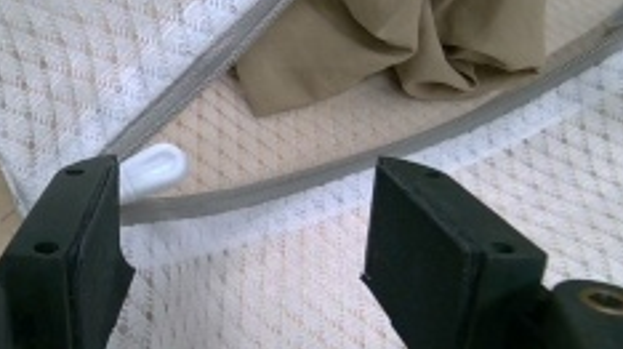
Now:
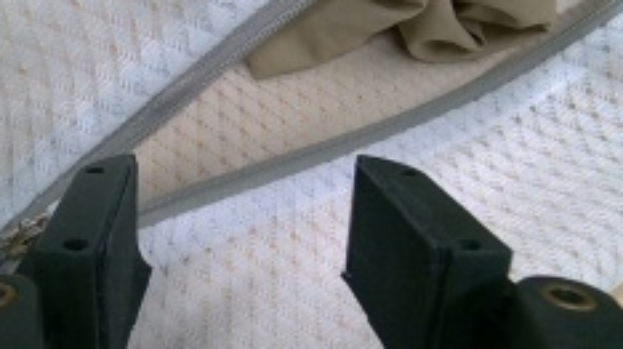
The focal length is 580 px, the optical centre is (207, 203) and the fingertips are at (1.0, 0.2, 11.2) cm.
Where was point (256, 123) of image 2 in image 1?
[254, 160]
